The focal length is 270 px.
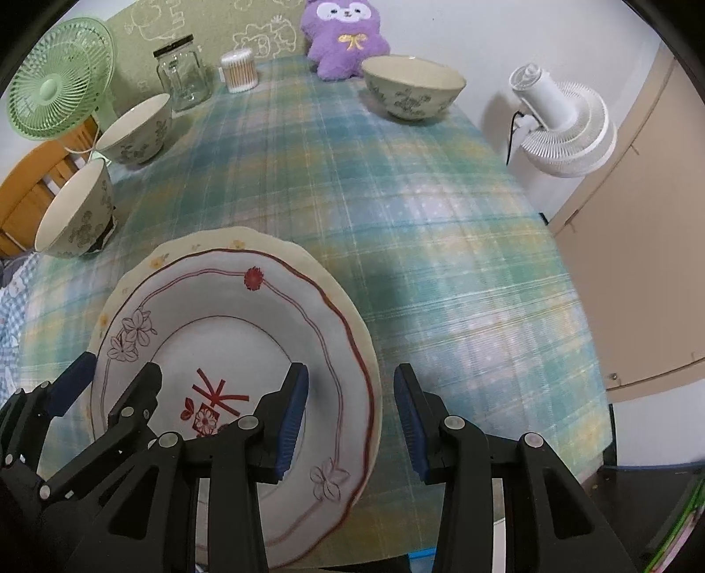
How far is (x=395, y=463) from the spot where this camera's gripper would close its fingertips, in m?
0.071

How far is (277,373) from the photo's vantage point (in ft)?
0.420

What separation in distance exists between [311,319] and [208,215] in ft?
0.565

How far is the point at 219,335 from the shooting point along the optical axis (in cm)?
13.6

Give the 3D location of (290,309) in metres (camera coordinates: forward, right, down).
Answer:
(0.123, -0.028, 0.003)

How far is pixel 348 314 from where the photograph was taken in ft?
0.376

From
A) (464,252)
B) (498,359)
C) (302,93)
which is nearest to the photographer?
(498,359)

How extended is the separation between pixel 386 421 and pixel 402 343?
5.2 centimetres

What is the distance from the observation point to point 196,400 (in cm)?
12.6

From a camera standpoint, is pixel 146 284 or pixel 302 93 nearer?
pixel 146 284

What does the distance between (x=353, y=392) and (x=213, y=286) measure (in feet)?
0.303

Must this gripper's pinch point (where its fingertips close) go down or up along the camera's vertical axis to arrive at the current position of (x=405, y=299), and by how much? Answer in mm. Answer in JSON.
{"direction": "up", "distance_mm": 38}

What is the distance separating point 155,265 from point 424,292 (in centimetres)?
18.5

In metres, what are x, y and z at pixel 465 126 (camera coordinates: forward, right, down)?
(0.281, 0.152, -0.232)

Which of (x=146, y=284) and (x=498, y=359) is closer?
(x=146, y=284)

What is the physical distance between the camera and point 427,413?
8.1 centimetres

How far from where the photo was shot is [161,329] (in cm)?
13.3

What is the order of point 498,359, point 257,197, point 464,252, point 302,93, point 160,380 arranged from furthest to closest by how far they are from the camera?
point 302,93
point 257,197
point 464,252
point 498,359
point 160,380

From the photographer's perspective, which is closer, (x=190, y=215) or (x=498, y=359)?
(x=498, y=359)

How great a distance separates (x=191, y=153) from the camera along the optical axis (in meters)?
0.257

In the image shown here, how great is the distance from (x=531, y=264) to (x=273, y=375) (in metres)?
0.221

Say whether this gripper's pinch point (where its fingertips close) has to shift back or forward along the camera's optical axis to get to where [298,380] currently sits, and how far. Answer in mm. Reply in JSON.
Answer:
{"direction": "back", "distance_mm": 30}

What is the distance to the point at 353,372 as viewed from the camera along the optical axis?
10.6cm

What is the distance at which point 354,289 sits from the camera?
0.619ft

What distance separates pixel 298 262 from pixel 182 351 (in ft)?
0.282

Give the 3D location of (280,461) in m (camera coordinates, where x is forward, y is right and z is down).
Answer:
(0.064, -0.019, 0.044)

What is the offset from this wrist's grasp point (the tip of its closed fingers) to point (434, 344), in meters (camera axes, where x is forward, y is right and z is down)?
(0.045, 0.055, -0.008)
